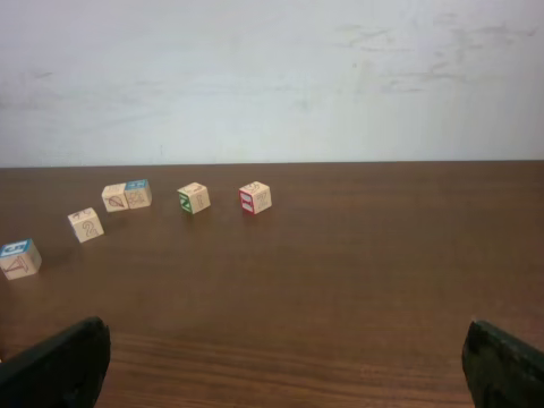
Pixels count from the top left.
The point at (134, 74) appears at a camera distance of 62.0 centimeters.
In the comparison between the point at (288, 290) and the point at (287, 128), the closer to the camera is the point at (288, 290).
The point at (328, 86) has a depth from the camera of 57.0 centimeters.
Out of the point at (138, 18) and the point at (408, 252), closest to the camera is the point at (408, 252).
